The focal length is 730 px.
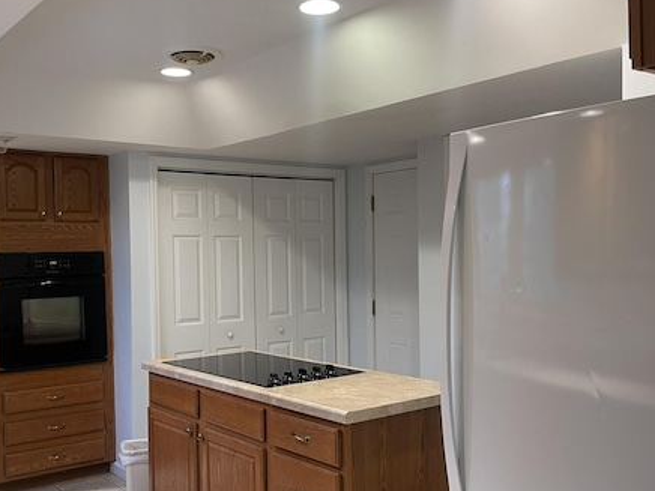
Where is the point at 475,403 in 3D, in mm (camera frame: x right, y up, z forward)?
(306, -327, 1516)

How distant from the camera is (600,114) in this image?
4.27 ft

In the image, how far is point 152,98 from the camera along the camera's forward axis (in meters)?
4.06

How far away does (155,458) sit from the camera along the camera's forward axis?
135 inches

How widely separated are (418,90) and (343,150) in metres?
1.63

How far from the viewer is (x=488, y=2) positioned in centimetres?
247

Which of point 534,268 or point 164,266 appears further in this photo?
point 164,266

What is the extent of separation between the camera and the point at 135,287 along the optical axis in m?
4.36

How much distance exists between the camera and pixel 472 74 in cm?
258

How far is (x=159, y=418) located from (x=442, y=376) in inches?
83.8

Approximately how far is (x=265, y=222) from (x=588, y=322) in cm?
381

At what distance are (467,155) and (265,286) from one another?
358 centimetres

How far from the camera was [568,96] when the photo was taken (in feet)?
9.48

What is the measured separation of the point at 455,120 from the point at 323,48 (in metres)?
0.71

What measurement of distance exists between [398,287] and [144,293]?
5.52ft

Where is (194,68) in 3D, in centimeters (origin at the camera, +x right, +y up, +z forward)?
(-67, 89, 364)

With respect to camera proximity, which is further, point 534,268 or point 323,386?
point 323,386

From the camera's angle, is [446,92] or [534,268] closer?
[534,268]

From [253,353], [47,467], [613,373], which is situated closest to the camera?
[613,373]

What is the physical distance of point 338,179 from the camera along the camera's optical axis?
5.36 meters

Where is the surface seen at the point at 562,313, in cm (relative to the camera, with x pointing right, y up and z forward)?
(43, -12, 136)

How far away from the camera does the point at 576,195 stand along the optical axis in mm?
1333

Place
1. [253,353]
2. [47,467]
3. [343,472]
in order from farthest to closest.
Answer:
[47,467] > [253,353] > [343,472]
